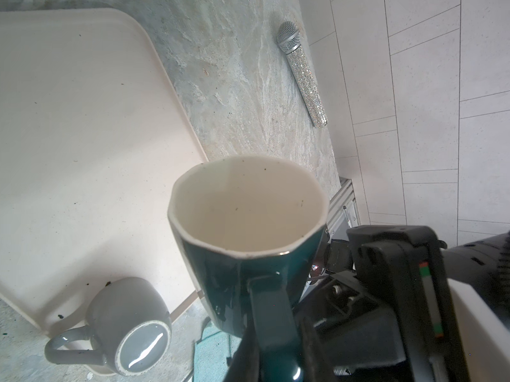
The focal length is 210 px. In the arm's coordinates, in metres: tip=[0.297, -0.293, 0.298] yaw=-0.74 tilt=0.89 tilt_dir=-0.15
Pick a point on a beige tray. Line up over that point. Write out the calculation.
Beige tray: pixel (89, 142)
Going straight down, the gripper lands at: (128, 237)
Error right in the image ≈ -0.038 m
Error up in the image ≈ 0.113 m
Image right, in the arm's axes = (cos(yaw), sin(yaw)) = (cos(-0.74), sin(-0.74)) = (0.738, -0.674)
Image up, in the arm's axes = (-sin(yaw), cos(yaw)) = (0.674, 0.738)
Move = error right × image right + error up × image up = -0.038 × (0.738, -0.674) + 0.113 × (0.674, 0.738) = (0.048, 0.109) m
Target = tip + move = (0.297, -0.293) + (0.048, 0.109) = (0.345, -0.184) m
Length of the move = √(0.048² + 0.109²) = 0.119 m
Lined up before the move (within 0.02 m)? 0.119 ≥ 0.02, so no
